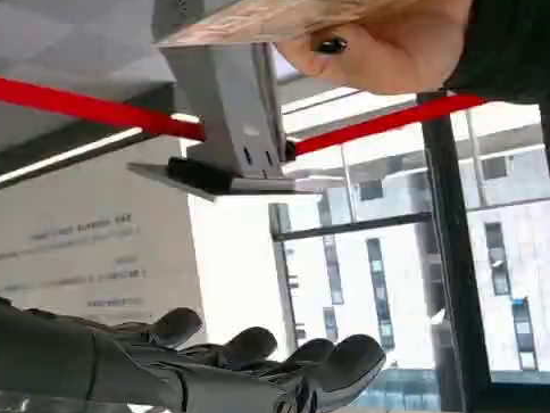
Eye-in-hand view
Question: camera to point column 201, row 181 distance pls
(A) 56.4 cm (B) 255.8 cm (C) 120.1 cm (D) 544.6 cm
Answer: (C) 120.1 cm

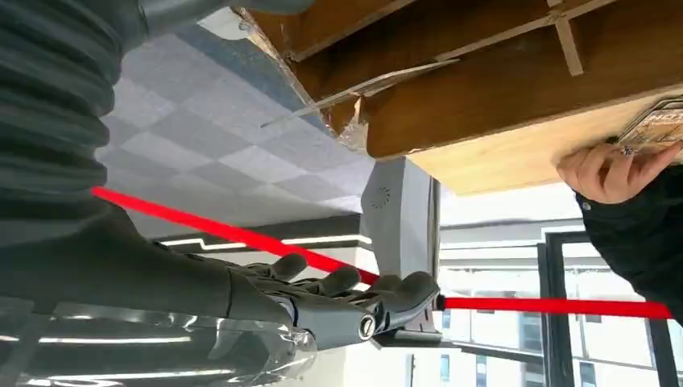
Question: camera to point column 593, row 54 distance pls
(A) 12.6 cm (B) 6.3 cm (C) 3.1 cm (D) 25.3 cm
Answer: (A) 12.6 cm

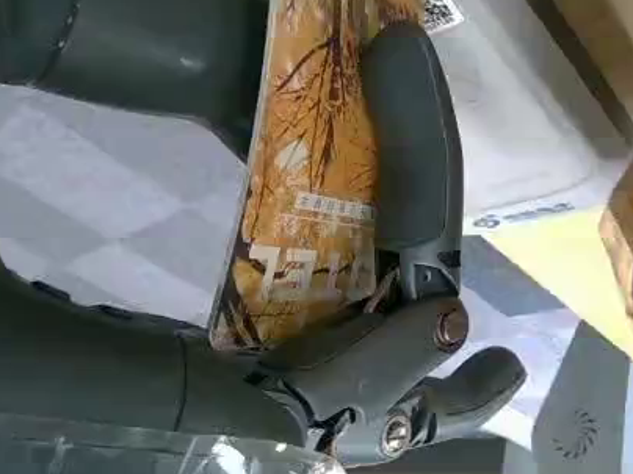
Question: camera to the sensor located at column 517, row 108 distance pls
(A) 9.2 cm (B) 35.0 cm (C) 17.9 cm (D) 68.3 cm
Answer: (C) 17.9 cm

